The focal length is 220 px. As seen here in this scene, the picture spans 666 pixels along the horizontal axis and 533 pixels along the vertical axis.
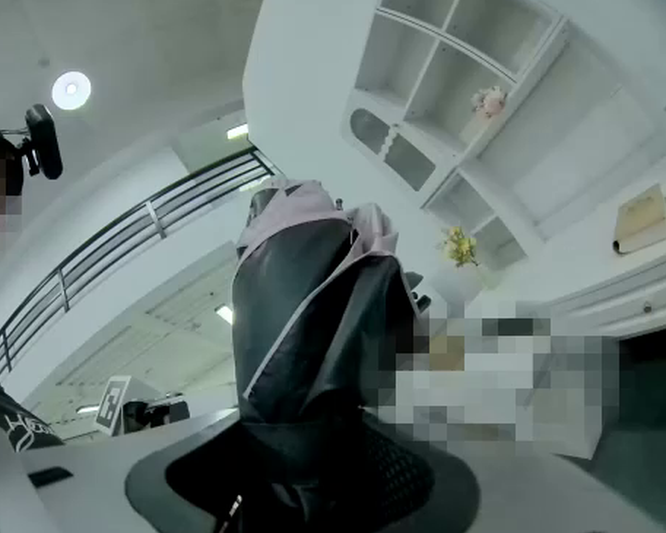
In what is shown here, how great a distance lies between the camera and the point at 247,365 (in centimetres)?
7.6

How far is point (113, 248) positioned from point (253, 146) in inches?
95.64

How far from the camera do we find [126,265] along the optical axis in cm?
169.9

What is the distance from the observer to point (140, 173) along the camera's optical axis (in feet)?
8.268

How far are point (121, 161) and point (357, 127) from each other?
12.708ft

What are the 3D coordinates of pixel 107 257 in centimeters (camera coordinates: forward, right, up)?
(185.4, -270.5, 20.7)

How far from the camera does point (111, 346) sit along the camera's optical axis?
1.980 meters

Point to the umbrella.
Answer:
[303, 303]

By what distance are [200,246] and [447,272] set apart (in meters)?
2.251

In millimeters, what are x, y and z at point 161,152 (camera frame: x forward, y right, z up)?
(2798, -2706, 1993)

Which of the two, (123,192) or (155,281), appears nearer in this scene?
(155,281)

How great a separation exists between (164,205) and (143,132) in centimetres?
163.1

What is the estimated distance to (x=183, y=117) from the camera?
9.417 feet

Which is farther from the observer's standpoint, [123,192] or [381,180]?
[123,192]

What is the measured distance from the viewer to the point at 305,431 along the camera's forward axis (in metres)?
0.066

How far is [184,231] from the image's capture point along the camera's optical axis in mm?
2017

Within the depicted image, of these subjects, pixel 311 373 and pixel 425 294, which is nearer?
pixel 311 373

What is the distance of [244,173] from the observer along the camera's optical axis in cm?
278.7
